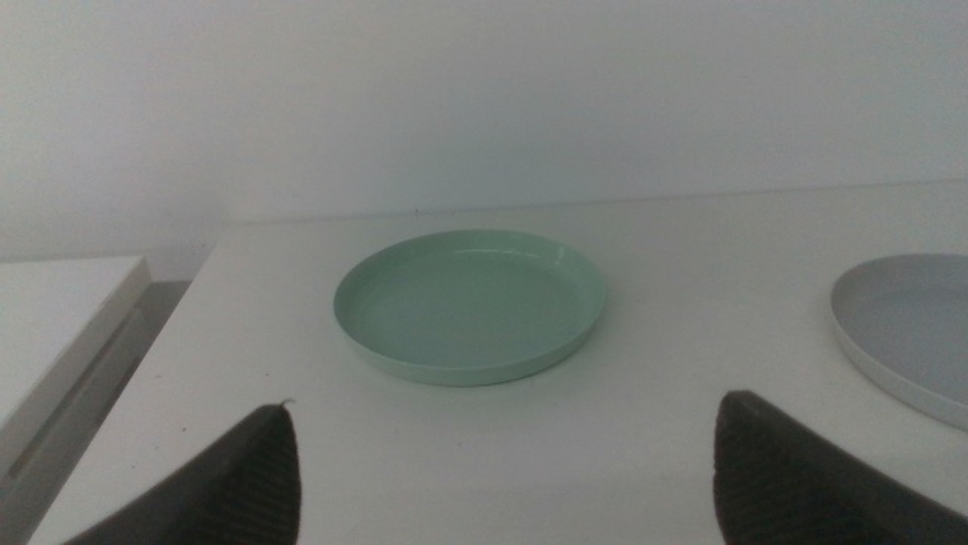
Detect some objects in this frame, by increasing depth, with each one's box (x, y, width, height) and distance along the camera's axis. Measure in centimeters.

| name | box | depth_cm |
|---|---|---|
| gray round tray | [830, 254, 138, 176] | 44.1 |
| green round tray | [334, 230, 271, 156] | 48.0 |

